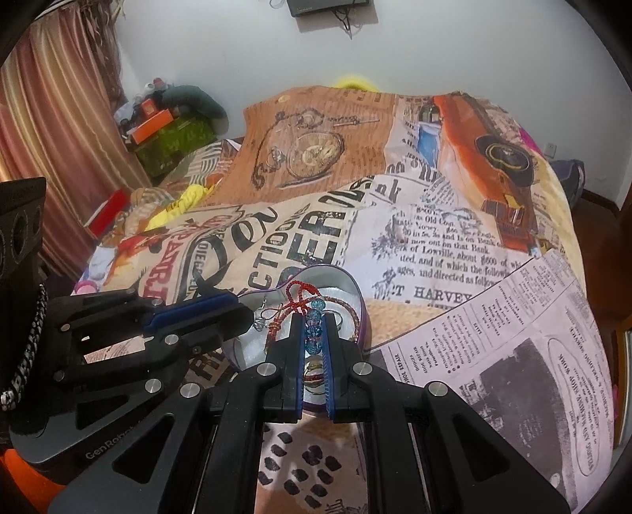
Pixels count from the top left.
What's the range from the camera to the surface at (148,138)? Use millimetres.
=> 1140
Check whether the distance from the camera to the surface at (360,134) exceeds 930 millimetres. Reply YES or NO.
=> NO.
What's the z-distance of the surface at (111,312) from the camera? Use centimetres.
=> 10.2
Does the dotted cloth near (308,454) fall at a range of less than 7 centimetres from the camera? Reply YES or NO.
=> NO.
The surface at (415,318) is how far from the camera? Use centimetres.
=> 16.0
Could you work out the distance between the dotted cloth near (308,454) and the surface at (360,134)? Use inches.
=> 19.4
